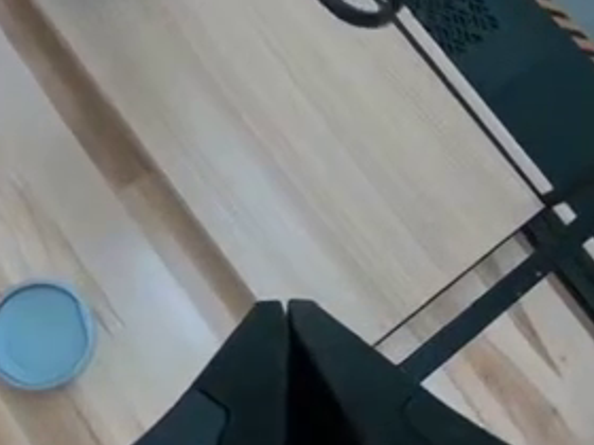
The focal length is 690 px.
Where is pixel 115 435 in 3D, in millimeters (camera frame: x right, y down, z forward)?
(-114, 134, 418)

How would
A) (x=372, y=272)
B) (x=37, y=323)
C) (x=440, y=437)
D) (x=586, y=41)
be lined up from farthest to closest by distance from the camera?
1. (x=586, y=41)
2. (x=372, y=272)
3. (x=37, y=323)
4. (x=440, y=437)

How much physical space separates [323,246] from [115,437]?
17.7cm

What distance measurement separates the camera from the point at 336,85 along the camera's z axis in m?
0.465

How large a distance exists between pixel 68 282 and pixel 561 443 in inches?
13.83

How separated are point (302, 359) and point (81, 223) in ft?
1.277

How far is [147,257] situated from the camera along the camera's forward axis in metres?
0.452

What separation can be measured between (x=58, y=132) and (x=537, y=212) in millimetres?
332

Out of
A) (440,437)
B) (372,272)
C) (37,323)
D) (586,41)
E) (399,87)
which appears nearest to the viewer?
(440,437)

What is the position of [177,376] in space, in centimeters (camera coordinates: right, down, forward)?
(-7.8, 10.0, 43.7)

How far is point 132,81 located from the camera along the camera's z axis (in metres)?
0.432

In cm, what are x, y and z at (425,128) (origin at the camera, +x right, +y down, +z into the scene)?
(8.4, -6.3, 47.3)

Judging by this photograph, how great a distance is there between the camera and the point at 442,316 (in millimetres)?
493

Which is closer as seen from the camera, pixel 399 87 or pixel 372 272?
pixel 372 272

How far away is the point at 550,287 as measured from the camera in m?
0.520

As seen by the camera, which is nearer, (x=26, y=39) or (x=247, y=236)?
(x=247, y=236)

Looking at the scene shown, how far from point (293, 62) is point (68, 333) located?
22.9 centimetres

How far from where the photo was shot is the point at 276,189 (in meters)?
0.437

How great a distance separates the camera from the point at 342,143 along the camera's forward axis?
45.6cm

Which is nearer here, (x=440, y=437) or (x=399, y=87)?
(x=440, y=437)

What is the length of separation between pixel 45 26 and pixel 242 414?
1.554 feet

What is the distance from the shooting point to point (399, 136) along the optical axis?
467 mm

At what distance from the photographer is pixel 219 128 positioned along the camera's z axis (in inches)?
17.22
